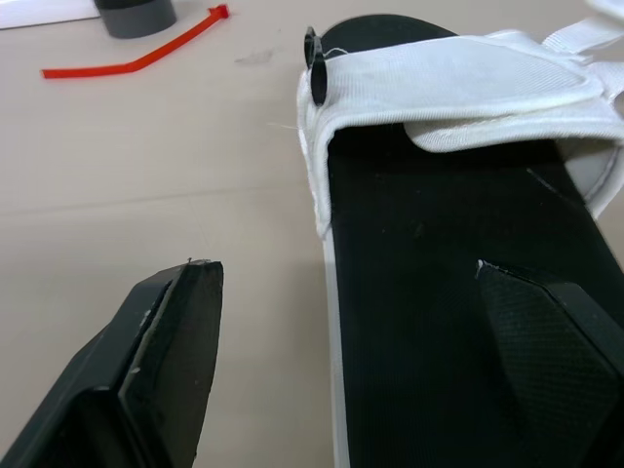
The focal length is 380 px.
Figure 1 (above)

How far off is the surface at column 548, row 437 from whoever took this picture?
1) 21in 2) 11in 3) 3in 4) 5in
3)
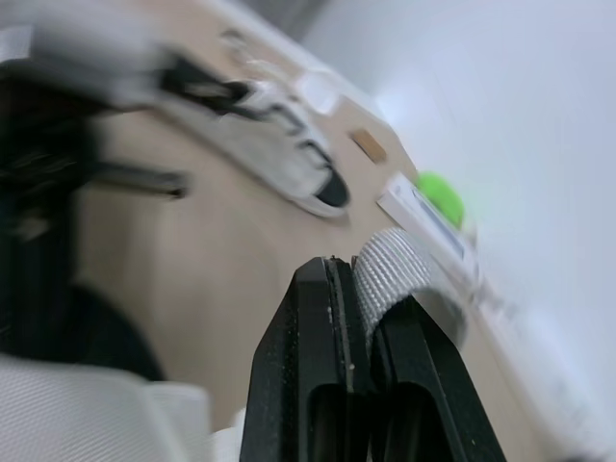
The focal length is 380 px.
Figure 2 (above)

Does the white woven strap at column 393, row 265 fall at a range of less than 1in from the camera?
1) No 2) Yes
1)
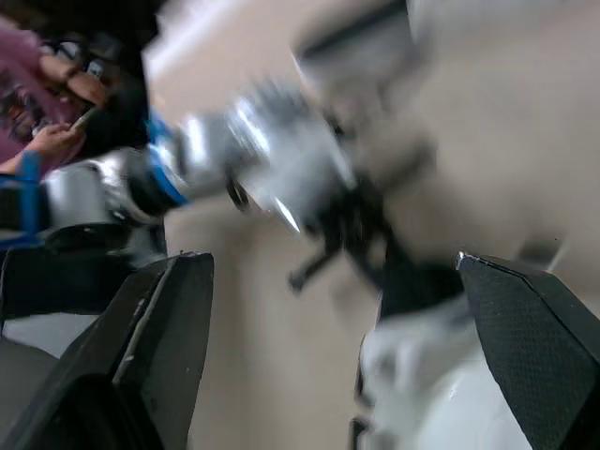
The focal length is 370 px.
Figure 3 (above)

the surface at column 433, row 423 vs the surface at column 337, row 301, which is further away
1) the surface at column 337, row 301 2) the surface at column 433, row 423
1)
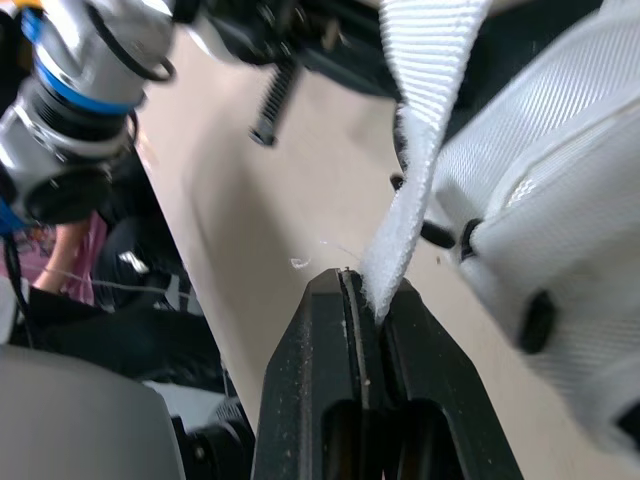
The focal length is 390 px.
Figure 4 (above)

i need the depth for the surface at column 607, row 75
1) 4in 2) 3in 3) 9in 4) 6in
1)
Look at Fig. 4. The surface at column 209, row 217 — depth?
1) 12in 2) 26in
1)
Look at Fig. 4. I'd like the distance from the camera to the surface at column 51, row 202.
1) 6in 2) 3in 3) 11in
3)
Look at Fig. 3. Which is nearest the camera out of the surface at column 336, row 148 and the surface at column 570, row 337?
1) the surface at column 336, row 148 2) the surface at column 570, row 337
2)
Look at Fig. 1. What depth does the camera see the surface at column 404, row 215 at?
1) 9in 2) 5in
2)
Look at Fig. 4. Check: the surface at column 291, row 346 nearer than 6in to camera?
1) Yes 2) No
1)
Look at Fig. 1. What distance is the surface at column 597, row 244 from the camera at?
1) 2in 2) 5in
2)
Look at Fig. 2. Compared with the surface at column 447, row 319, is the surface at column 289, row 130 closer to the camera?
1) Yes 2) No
2)
